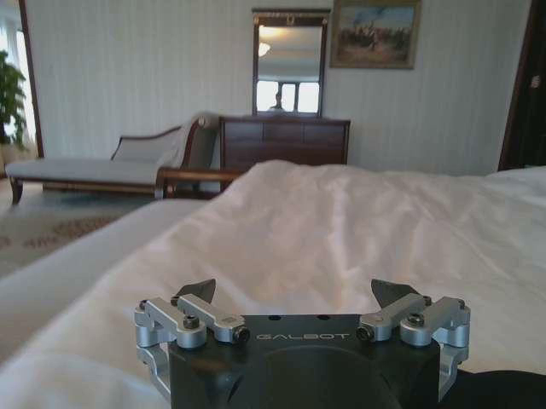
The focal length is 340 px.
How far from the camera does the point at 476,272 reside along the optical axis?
1.421ft

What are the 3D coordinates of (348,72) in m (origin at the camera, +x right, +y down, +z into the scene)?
(0.715, -1.330, 3.267)

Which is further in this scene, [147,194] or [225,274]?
[147,194]

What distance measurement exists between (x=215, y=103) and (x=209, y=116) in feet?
2.216

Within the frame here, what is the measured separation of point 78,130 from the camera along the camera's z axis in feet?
11.769

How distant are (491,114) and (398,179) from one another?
107.37 inches

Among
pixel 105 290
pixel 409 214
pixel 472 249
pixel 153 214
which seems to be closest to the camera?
pixel 105 290

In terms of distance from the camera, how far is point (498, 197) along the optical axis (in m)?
0.961

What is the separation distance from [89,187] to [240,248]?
296.2 centimetres

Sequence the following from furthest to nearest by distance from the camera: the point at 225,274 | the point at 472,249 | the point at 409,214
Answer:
the point at 409,214 → the point at 472,249 → the point at 225,274

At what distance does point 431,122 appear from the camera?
10.870 ft

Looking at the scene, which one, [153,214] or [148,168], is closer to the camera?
[153,214]

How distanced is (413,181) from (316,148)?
6.076 feet

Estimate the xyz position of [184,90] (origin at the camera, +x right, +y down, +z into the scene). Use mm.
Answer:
(-919, -1211, 3423)

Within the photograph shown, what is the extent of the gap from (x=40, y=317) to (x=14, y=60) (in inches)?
187.86

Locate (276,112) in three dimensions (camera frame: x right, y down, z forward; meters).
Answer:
(0.019, -0.971, 3.388)

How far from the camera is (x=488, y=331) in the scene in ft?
0.980

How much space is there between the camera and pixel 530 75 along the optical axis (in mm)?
3014

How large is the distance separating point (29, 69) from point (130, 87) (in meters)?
1.044

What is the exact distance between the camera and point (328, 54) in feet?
10.622

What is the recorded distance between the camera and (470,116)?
3272 millimetres

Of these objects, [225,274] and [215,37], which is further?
[215,37]

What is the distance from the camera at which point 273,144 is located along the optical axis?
3.011 m
